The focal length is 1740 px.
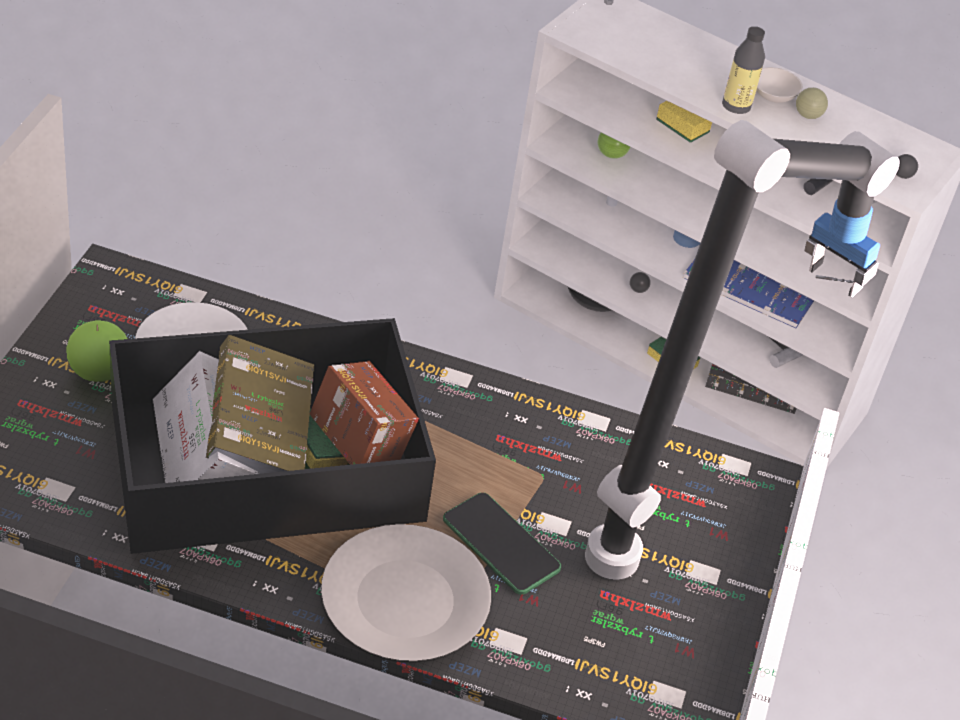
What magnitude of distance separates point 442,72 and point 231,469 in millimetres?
2270

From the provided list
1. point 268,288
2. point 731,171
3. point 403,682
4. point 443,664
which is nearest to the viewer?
point 731,171

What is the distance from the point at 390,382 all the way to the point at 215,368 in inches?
10.04

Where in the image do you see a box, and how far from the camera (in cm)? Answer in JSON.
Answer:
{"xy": [363, 414], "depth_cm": 219.0}

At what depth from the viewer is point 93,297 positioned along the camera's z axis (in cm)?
249.1

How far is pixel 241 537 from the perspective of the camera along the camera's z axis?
220.2cm

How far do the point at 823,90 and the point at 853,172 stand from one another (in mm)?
1256

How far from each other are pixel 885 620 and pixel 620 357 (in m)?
0.771

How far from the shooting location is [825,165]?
1.934 m

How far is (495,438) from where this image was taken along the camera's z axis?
2388 mm

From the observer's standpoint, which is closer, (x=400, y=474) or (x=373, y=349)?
(x=400, y=474)

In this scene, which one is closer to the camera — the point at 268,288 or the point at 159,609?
the point at 159,609

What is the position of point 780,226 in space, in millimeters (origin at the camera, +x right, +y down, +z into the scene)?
(573, -255, 3325)

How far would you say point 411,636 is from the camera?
6.989 feet

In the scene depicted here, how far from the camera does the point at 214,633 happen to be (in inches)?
118.23

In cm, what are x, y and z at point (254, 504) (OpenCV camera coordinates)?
(-28.0, 17.9, 216.3)

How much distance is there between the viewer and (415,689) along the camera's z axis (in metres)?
2.970

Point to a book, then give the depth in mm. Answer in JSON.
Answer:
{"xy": [260, 407], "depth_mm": 2206}

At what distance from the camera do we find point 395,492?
2211mm
